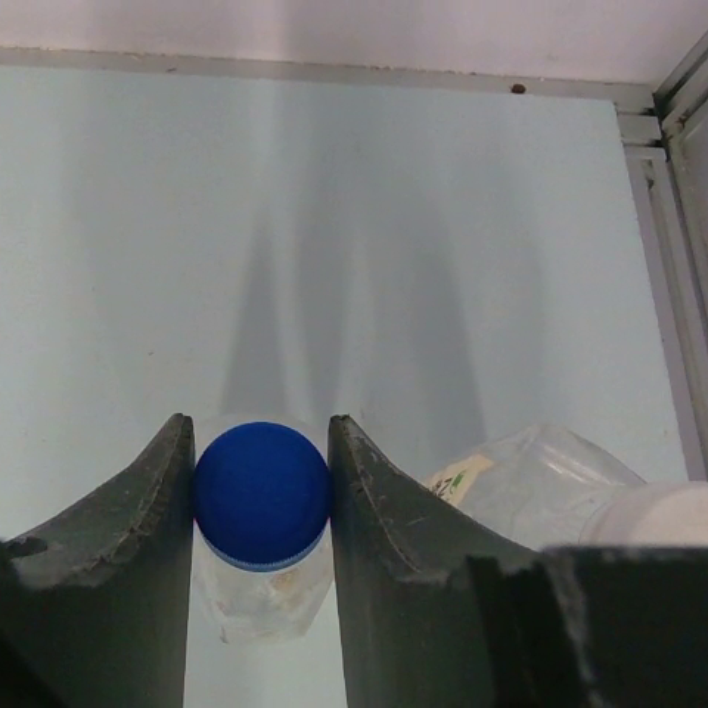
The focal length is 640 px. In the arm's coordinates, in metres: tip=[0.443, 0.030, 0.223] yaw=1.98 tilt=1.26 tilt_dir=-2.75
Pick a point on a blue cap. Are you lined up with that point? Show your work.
Blue cap: at (263, 475)
Where the gripper would land, going straight down: (263, 431)
Error right in the picture ≈ -0.001 m
Error up in the picture ≈ -0.015 m
Picture right, in the arm's axes = (cos(yaw), sin(yaw)) = (cos(1.98), sin(1.98)) = (-0.398, 0.917)
Picture up, in the arm's axes = (-sin(yaw), cos(yaw)) = (-0.917, -0.398)
Move = error right · picture right + error up · picture up = -0.001 · (-0.398, 0.917) + (-0.015) · (-0.917, -0.398) = (0.014, 0.005) m
New position = tip + move = (0.443, 0.030) + (0.014, 0.005) = (0.457, 0.035) m
Distance to move = √(0.014² + 0.005²) = 0.015 m
Lined up (within 0.02 m)? 0.015 < 0.02, so yes
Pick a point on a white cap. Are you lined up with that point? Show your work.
White cap: at (689, 512)
Where the gripper would land, going straight down: (263, 431)
Error right in the picture ≈ 0.087 m
Error up in the picture ≈ -0.021 m
Picture right, in the arm's axes = (cos(yaw), sin(yaw)) = (cos(1.98), sin(1.98)) = (-0.398, 0.917)
Picture up, in the arm's axes = (-sin(yaw), cos(yaw)) = (-0.917, -0.398)
Move = error right · picture right + error up · picture up = 0.087 · (-0.398, 0.917) + (-0.021) · (-0.917, -0.398) = (-0.015, 0.088) m
New position = tip + move = (0.443, 0.030) + (-0.015, 0.088) = (0.428, 0.118) m
Distance to move = √((-0.015)² + 0.088²) = 0.089 m
Lined up (within 0.02 m)? 0.089 ≥ 0.02, so no
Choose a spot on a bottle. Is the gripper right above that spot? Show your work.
Bottle: at (263, 561)
Where the gripper would land, going straight down: (263, 431)
Error right in the picture ≈ -0.001 m
Error up in the picture ≈ -0.030 m
Picture right, in the arm's axes = (cos(yaw), sin(yaw)) = (cos(1.98), sin(1.98)) = (-0.398, 0.917)
Picture up, in the arm's axes = (-sin(yaw), cos(yaw)) = (-0.917, -0.398)
Move = error right · picture right + error up · picture up = -0.001 · (-0.398, 0.917) + (-0.030) · (-0.917, -0.398) = (0.028, 0.011) m
New position = tip + move = (0.443, 0.030) + (0.028, 0.011) = (0.471, 0.041) m
Distance to move = √(0.028² + 0.011²) = 0.030 m
Lined up (within 0.02 m)? 0.030 ≥ 0.02, so no
